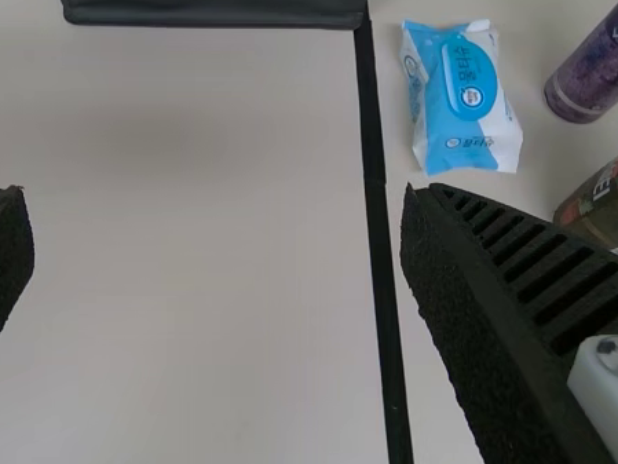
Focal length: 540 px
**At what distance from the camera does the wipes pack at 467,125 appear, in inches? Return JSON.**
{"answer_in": 17.3}

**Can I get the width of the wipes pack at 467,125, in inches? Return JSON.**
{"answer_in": 2.9}

